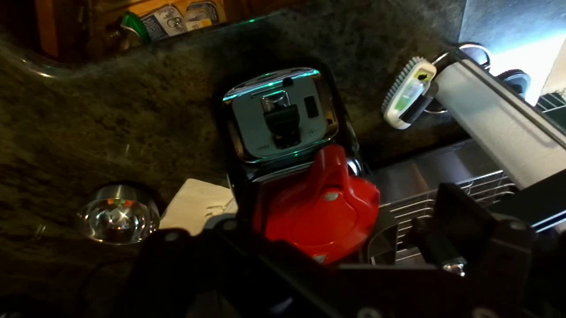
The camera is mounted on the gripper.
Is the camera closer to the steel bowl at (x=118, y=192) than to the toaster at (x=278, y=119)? No
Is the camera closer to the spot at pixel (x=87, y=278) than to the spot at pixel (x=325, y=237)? No
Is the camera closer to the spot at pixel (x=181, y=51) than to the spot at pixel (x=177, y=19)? Yes
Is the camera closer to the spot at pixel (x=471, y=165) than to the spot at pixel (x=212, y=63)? No
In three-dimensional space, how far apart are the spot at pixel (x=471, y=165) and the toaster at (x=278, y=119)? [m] About 0.396 m, straight-line.
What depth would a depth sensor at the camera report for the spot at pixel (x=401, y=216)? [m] Around 0.560 m.
